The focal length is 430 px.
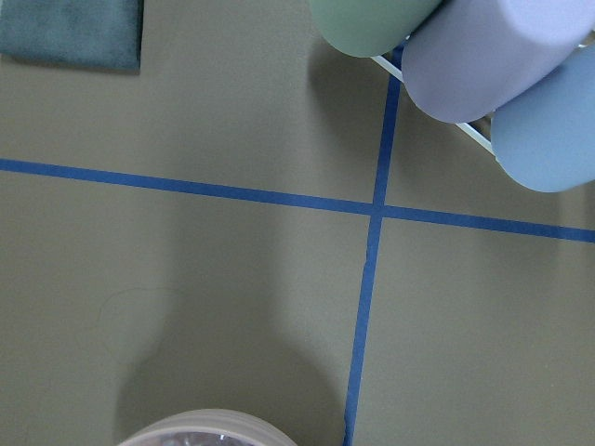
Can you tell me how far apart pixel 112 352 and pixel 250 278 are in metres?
0.14

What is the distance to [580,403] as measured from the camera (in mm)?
359

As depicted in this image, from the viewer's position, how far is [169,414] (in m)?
0.38

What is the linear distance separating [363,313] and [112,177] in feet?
0.81

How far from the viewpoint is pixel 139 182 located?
0.37m

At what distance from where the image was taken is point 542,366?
360mm

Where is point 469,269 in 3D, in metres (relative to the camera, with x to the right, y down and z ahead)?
(0.143, 0.041, 0.360)

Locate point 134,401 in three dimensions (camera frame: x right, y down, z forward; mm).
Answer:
(-145, 159, 379)

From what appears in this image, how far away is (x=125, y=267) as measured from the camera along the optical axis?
376 millimetres

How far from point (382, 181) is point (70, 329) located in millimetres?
303

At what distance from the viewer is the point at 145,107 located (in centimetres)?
37.0

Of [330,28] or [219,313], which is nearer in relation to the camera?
[330,28]

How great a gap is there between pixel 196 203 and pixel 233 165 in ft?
0.15

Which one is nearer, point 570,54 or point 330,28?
point 570,54

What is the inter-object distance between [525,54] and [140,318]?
1.125 feet

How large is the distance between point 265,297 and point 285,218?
0.07 metres

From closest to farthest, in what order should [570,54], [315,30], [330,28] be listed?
[570,54], [330,28], [315,30]

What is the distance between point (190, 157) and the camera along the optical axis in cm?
36.9

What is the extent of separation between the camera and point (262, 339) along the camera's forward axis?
371 mm

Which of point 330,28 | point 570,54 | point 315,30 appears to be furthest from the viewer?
point 315,30

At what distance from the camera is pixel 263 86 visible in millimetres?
364

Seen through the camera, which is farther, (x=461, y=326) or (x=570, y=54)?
(x=461, y=326)

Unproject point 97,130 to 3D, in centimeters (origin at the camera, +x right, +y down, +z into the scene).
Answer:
(-17.5, -7.9, 37.2)
